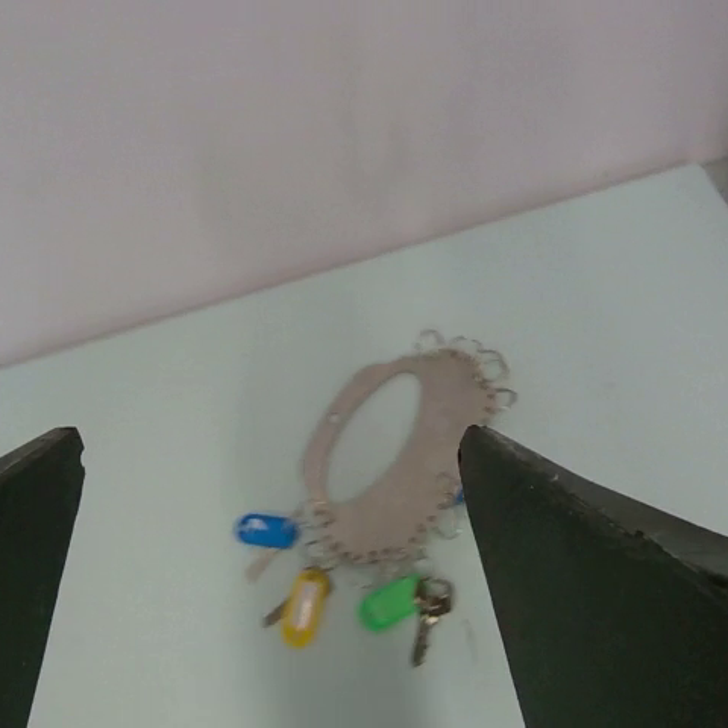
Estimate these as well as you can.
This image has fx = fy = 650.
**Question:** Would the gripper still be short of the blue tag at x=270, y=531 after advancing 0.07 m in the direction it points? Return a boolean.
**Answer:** true

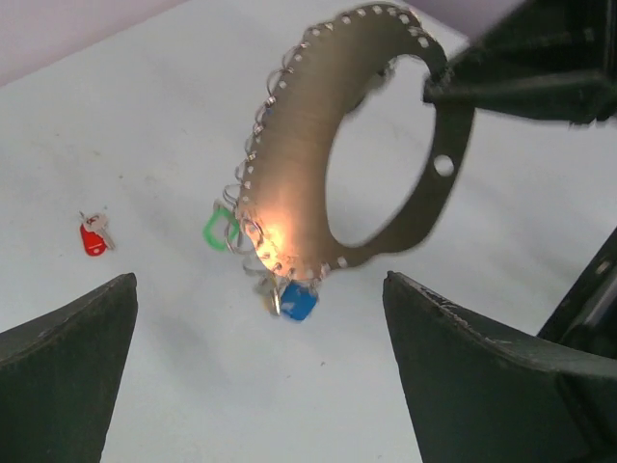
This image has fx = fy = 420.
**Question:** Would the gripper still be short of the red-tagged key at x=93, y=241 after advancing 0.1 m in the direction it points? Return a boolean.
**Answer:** true

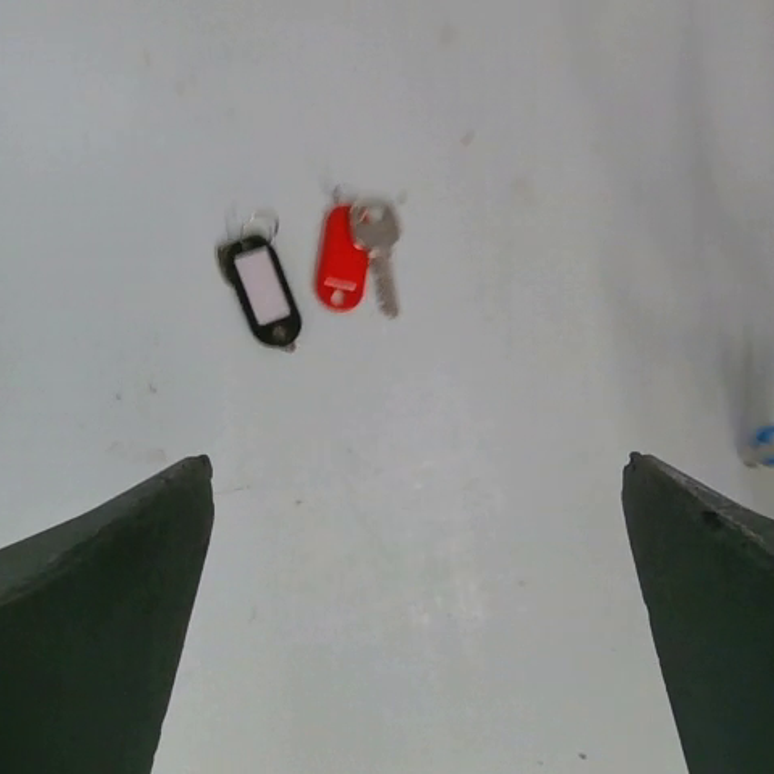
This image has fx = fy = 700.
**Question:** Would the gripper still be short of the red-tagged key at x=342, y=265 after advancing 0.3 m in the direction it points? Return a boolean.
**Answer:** false

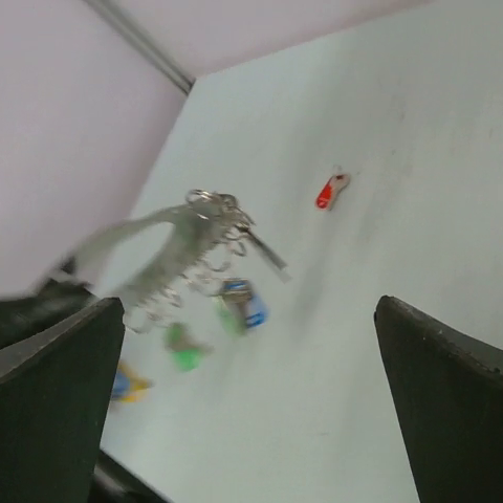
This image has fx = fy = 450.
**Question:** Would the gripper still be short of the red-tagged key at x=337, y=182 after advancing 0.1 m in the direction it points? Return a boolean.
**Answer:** true

